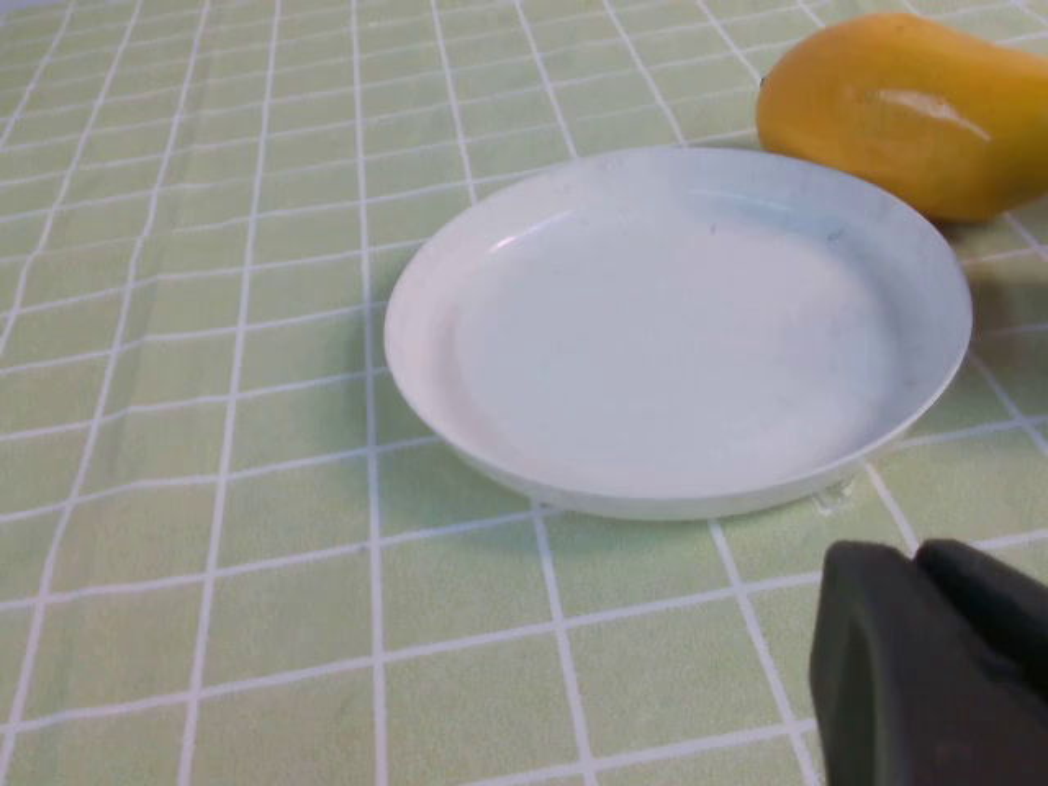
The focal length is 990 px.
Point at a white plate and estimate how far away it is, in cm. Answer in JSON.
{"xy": [649, 334], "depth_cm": 33.3}
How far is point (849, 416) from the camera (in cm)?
29.2
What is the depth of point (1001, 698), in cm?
7.6
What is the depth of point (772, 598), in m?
0.251
